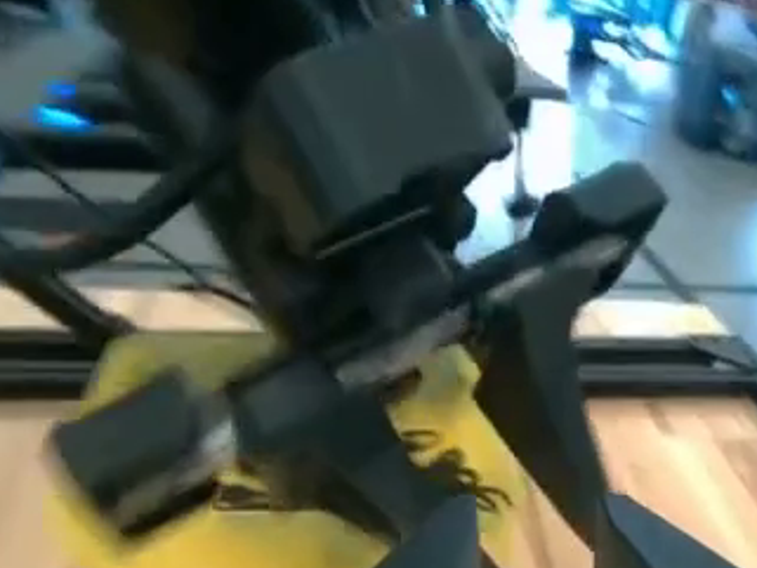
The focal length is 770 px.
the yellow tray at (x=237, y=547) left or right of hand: left
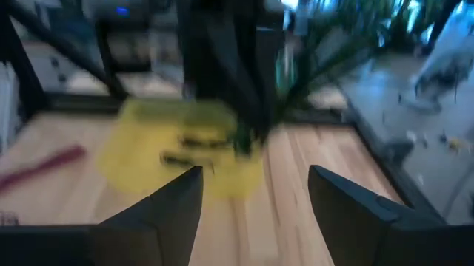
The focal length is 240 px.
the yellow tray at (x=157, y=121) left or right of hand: left
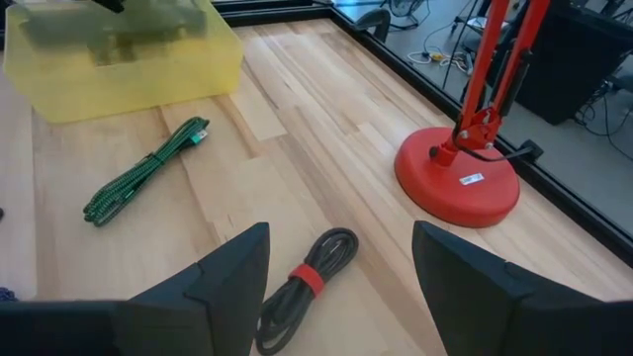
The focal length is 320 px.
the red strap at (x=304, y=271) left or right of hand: left
